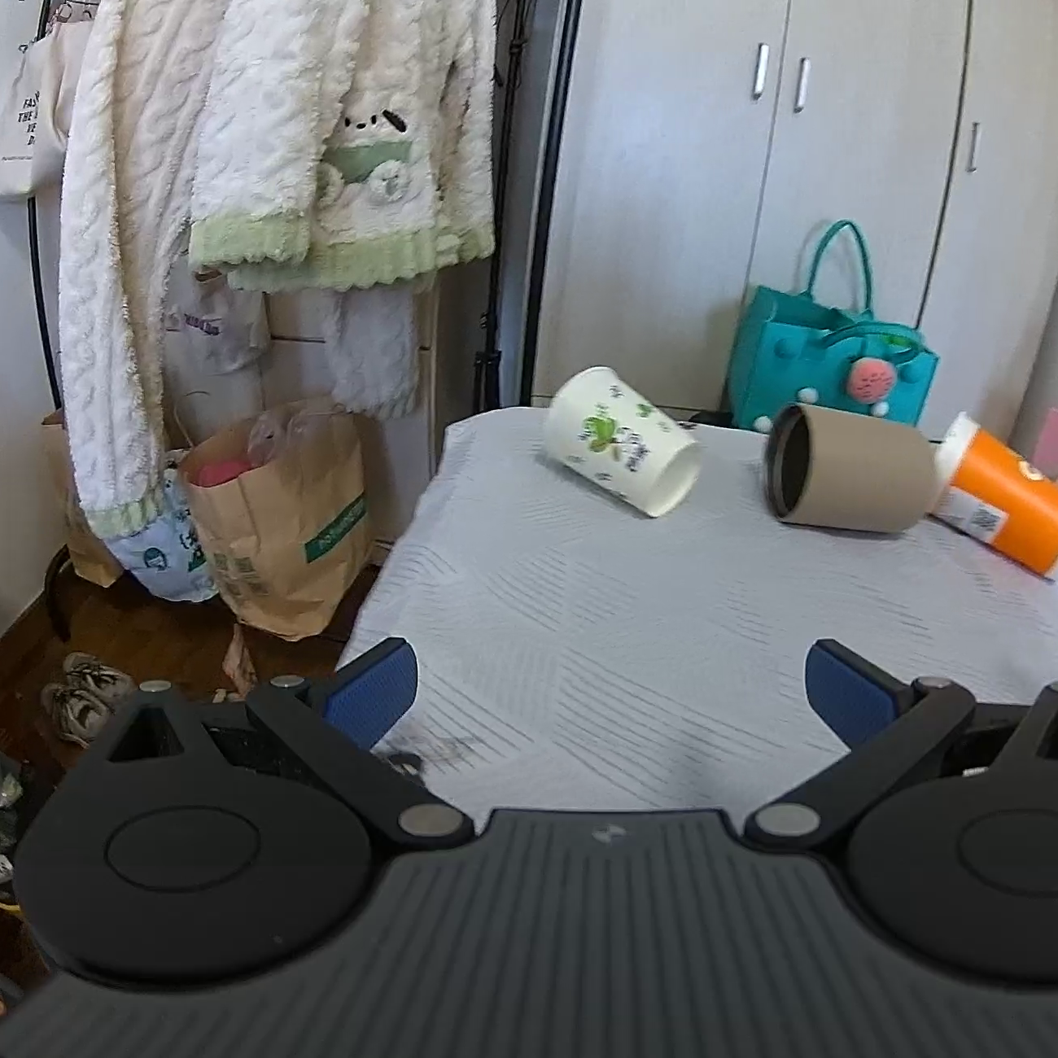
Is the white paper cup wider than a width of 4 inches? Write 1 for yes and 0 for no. 0
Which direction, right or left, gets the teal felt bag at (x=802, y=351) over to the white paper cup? Left.
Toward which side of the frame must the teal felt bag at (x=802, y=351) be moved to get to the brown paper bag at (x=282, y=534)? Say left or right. Left.
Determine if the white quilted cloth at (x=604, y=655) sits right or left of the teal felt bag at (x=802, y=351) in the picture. Left.
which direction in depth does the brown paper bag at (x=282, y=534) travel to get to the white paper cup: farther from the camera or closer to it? Closer.
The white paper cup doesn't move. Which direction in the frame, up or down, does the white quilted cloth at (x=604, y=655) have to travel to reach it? Up.
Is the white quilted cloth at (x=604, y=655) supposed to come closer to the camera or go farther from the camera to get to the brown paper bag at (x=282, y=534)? Farther.
